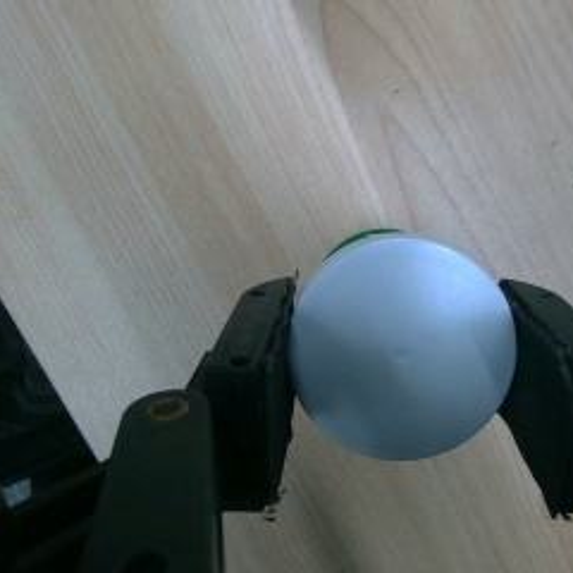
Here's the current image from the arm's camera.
### Could you tell me the width of the round cap at 399,347?
roughly 3.7 centimeters

